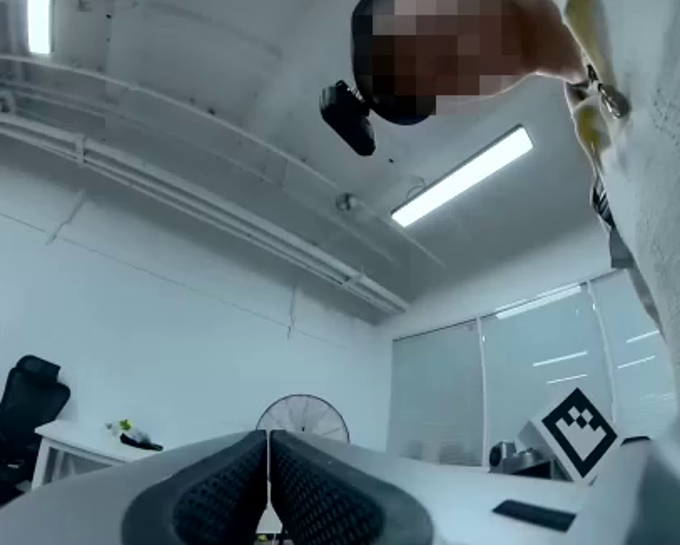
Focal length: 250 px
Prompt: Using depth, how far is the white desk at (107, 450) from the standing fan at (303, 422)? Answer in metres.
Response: 1.581 m

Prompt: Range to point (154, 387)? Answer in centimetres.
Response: 159.9 cm

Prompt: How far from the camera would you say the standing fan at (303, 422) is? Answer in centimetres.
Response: 201.4 cm

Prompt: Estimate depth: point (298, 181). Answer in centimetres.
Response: 310.2 cm

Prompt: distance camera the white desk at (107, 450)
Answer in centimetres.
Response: 88.5 cm

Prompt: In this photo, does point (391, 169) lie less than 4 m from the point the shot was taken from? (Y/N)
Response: Y

